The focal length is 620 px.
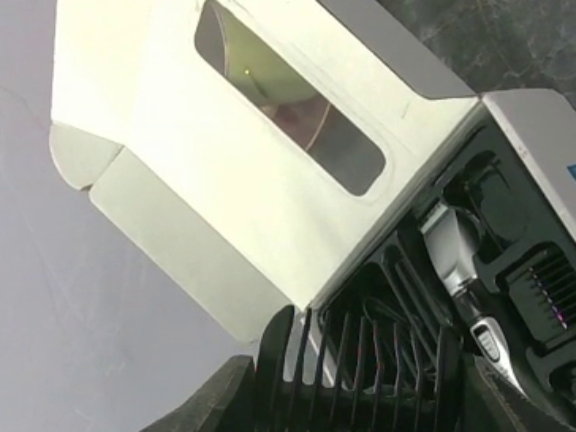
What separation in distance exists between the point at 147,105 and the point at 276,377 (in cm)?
39.3

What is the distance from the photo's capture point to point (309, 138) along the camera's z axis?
0.409 metres

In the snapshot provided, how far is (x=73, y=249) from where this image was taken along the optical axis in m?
0.660

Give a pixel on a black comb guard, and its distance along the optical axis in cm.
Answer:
(348,404), 13.6 cm

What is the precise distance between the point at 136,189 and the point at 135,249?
17.1 cm

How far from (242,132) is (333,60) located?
11.0cm

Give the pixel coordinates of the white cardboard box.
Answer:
[263, 138]

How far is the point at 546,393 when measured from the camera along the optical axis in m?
0.320

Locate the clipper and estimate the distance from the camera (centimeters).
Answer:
(461, 263), 36.2 centimeters

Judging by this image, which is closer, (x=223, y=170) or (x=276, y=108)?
(x=276, y=108)

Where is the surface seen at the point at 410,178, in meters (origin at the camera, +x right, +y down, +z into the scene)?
(0.074, -0.023, 0.369)

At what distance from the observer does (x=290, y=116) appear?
410 millimetres

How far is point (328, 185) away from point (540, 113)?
0.150 m

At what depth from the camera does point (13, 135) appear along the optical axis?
2.129 feet

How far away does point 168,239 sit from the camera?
0.518 meters

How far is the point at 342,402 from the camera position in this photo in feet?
0.446

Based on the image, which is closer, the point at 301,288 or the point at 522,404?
the point at 522,404

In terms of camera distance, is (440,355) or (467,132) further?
(467,132)

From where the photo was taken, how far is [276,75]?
0.400 meters

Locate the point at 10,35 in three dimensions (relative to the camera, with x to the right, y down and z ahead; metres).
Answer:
(-0.266, -0.173, 0.659)
